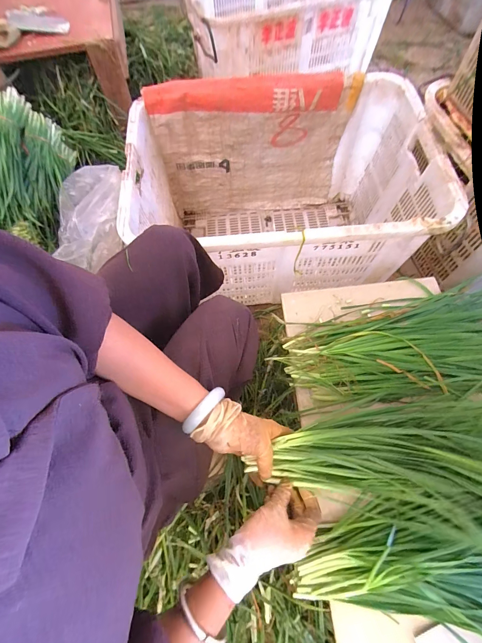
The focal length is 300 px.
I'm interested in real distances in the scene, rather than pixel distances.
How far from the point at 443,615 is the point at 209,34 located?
143.8cm

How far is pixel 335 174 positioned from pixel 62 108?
97.8 cm

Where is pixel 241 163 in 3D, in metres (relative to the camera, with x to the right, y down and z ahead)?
(0.001, -0.478, 0.894)

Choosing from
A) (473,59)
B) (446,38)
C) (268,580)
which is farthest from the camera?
(446,38)

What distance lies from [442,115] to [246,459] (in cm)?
87.0

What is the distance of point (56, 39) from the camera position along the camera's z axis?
3.069ft

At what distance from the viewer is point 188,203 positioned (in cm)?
100.7

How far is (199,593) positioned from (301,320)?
44.0 centimetres

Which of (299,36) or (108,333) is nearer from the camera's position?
(108,333)

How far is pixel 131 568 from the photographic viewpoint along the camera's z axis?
220 mm

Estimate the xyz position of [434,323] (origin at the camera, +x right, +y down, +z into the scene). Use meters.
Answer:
(0.358, 0.005, 0.546)

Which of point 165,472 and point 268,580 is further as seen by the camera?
point 268,580

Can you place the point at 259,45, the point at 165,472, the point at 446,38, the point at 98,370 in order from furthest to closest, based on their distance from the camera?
1. the point at 446,38
2. the point at 259,45
3. the point at 165,472
4. the point at 98,370

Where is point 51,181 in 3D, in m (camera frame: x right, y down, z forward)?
(-0.578, -0.428, 0.903)

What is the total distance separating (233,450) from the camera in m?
0.354

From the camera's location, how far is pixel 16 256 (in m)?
0.252

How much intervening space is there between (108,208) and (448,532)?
90.5 centimetres

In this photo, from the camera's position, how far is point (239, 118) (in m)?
0.761

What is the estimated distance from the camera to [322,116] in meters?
0.801

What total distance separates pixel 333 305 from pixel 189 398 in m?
0.375

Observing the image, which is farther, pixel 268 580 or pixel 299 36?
pixel 299 36

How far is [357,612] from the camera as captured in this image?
1.367 ft

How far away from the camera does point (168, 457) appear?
0.374 meters
